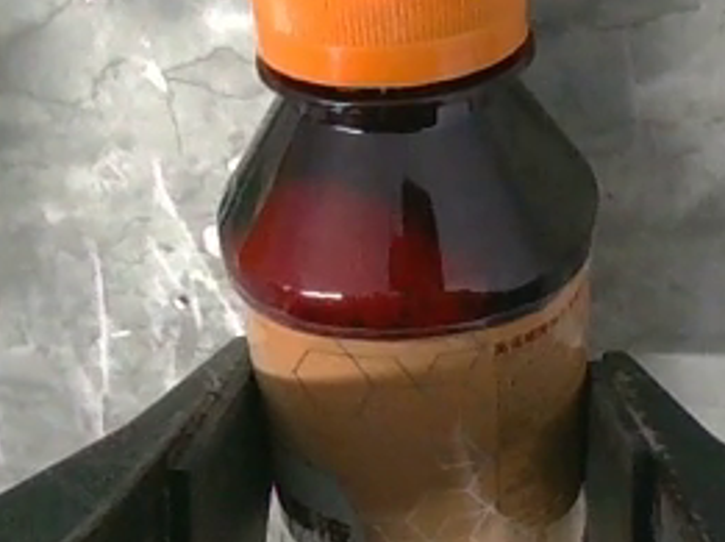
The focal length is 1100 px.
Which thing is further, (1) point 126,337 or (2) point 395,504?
(1) point 126,337

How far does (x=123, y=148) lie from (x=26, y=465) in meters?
0.095

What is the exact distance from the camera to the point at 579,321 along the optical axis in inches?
4.96

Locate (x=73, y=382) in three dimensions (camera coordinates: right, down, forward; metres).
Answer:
(-0.055, 0.021, 0.217)

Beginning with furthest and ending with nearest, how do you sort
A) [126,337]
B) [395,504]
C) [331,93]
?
[126,337], [395,504], [331,93]

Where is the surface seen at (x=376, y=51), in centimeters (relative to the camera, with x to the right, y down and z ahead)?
(0.1, -2.1, 10.3)

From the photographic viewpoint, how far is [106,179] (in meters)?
0.182

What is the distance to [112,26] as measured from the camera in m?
0.164

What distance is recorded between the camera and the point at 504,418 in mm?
122

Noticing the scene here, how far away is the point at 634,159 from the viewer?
0.138 m

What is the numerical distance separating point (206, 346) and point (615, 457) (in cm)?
9.6

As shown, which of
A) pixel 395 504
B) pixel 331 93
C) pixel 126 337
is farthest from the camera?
pixel 126 337

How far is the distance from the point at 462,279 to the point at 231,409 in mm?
30

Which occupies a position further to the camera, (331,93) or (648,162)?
(648,162)

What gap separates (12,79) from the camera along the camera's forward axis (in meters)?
0.179

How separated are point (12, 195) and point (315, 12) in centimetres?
10.7

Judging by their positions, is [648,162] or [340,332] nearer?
[340,332]

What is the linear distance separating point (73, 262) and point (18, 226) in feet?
0.038

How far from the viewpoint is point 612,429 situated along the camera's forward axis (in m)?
0.118

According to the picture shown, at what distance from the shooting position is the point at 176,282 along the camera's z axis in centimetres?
18.9

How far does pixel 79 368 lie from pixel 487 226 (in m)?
0.124

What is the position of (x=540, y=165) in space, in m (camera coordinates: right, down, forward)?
(0.019, -0.011, 0.116)

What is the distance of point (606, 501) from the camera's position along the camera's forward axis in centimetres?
12.6
